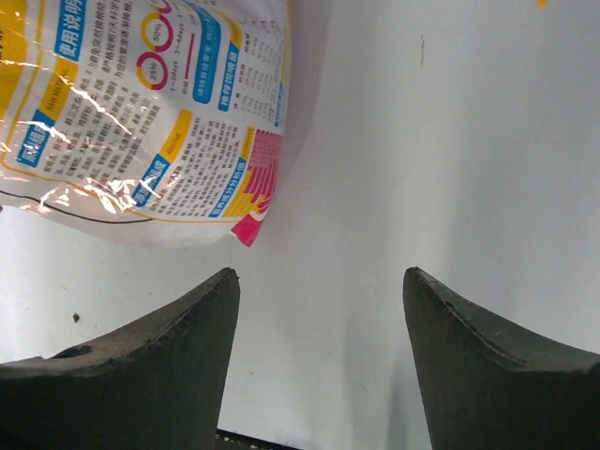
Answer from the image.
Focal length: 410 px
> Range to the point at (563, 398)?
4.8 cm
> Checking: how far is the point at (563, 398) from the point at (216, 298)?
9.0 cm
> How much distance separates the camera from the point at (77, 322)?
50.5 cm
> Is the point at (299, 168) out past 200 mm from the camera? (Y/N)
Y
